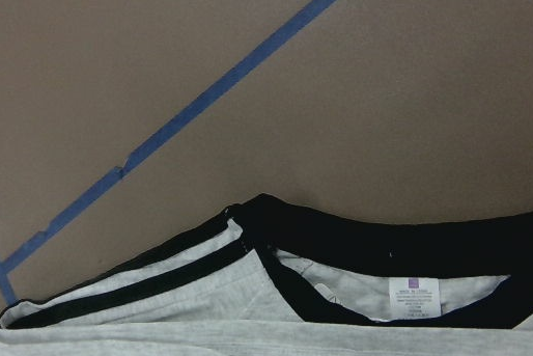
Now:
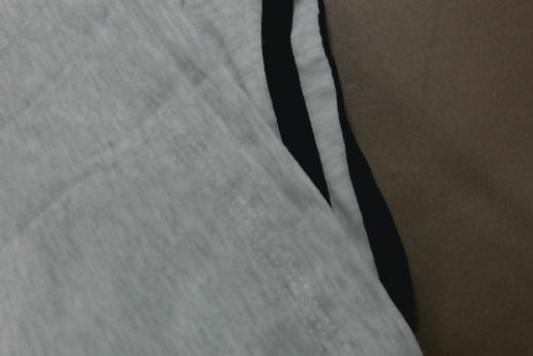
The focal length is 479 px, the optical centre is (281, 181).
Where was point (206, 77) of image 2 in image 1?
out of view
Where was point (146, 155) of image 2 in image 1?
out of view
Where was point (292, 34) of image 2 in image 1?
out of view
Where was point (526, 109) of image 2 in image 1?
out of view
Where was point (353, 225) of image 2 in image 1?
out of view
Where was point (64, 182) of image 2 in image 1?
out of view
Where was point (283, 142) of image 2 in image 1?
out of view
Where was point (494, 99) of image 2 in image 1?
out of view
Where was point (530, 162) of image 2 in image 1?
out of view
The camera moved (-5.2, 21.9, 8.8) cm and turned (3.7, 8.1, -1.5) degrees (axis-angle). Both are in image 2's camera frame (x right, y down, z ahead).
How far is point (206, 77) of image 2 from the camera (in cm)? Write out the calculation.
In image 1: out of view, so can't triangulate
Estimated depth: about 17.4 cm
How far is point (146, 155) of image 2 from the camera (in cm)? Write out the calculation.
In image 1: out of view, so can't triangulate
Estimated depth: about 17.4 cm
